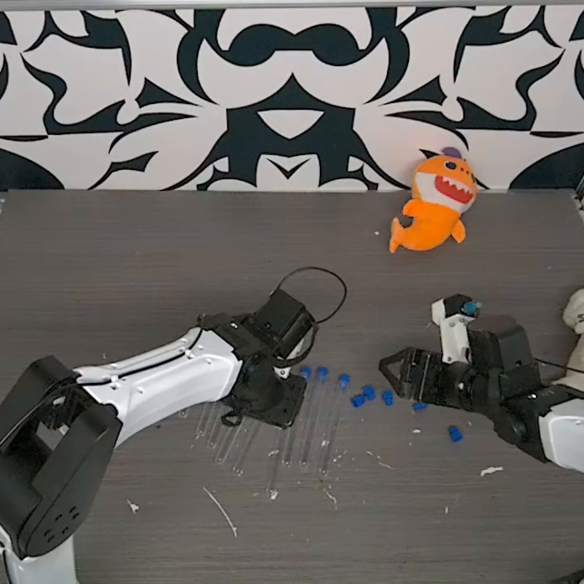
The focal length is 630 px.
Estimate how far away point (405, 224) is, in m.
1.140
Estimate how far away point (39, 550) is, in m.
0.483
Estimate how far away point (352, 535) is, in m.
0.838
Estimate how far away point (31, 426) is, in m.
0.531
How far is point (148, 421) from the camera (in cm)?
55.5
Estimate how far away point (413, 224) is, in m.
1.145
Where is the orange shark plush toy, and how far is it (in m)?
(444, 186), 1.142 m
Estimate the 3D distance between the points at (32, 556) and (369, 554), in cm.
48.7
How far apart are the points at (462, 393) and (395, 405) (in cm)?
19.4
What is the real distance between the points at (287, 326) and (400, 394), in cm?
19.9
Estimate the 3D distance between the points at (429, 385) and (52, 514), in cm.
50.2
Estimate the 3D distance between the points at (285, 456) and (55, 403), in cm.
45.2
